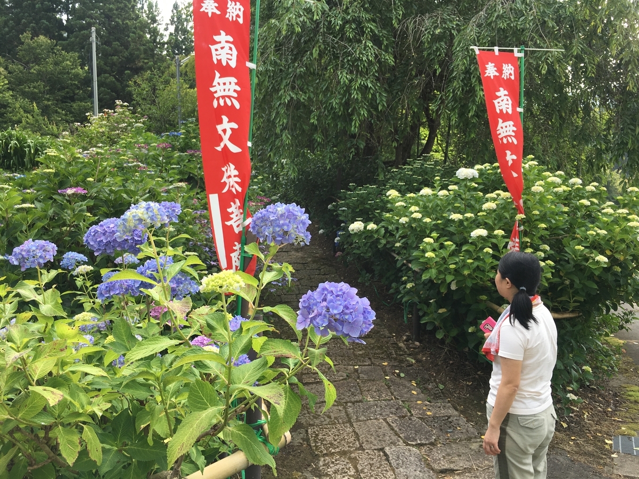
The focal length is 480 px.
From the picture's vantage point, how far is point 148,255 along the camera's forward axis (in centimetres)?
141

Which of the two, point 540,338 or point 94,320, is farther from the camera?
point 540,338

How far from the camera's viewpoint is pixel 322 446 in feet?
9.48

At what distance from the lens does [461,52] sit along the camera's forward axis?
523 cm

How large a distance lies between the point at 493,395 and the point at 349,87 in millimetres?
4169

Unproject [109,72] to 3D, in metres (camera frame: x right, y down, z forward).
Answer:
(-13.35, -10.67, 30.72)

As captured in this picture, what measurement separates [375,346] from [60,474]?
3.42 m

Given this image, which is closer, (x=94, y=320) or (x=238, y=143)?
(x=94, y=320)

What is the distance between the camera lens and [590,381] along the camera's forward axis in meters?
4.06

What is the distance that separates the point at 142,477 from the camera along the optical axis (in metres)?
1.02

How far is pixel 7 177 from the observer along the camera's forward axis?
4418 mm

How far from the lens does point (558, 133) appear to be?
19.7 feet

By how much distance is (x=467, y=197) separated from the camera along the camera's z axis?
13.0 feet

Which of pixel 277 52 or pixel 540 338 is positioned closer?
pixel 540 338

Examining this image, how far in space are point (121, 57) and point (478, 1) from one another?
3104 centimetres

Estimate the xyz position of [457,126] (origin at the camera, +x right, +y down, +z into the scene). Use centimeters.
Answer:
(168, -137, 586)

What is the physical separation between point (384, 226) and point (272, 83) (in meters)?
2.26

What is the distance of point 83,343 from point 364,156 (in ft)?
21.1

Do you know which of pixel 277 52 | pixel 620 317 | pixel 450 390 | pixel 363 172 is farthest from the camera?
pixel 363 172

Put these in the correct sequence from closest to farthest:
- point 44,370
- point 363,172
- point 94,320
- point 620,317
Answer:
point 44,370
point 94,320
point 620,317
point 363,172

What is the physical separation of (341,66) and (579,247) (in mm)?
3397

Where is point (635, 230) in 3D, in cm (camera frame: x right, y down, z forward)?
(220, -6, 336)

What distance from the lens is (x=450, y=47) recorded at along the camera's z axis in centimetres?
588
